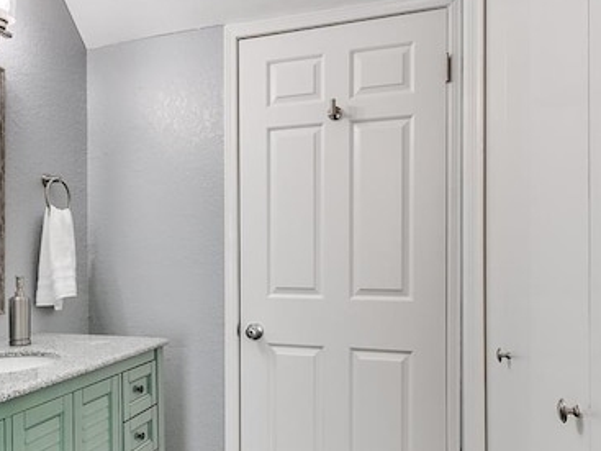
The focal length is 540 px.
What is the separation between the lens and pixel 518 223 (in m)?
1.26

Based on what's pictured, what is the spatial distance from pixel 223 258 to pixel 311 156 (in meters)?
0.53

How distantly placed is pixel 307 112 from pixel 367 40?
337 mm

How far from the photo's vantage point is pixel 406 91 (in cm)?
209

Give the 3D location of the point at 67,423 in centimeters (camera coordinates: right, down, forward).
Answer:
(-61, 52, 133)

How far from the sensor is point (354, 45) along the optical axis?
7.02 feet

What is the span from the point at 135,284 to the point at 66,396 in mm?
956

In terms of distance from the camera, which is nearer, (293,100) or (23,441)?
(23,441)

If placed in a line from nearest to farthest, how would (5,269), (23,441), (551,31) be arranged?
(551,31)
(23,441)
(5,269)

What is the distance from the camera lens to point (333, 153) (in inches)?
83.8

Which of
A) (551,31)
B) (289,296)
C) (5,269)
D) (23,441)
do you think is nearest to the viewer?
(551,31)

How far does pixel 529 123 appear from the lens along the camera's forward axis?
1.16 metres

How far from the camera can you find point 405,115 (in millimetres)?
2086

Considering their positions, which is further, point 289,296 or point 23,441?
point 289,296

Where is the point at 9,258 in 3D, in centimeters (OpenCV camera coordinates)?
(-107, 12, 184)

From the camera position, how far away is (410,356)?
2051 millimetres

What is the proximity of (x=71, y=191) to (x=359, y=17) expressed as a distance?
1338 millimetres

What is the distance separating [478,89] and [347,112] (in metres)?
0.54

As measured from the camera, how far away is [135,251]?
2266 mm

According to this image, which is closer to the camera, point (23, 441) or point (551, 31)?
point (551, 31)

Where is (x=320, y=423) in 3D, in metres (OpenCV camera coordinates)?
(0.07, 0.77, 2.11)

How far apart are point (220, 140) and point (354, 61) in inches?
23.4

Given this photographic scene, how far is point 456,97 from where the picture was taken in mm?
2010
